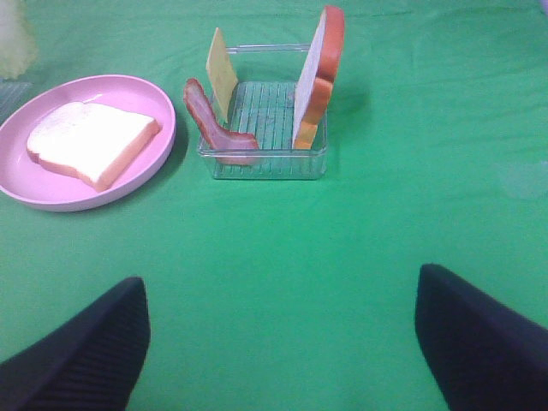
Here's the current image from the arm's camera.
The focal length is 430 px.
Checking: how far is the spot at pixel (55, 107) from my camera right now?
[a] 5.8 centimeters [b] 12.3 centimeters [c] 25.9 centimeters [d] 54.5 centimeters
d

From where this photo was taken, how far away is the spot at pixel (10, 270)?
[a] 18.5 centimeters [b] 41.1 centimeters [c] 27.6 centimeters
b

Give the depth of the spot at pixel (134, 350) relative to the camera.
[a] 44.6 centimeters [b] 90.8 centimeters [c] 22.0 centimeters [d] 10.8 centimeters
d

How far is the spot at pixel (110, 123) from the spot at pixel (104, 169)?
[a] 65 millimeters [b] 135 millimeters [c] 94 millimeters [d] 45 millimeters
a

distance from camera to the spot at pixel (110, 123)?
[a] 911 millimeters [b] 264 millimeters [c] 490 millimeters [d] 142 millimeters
c

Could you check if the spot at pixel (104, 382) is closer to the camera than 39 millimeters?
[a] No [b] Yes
a

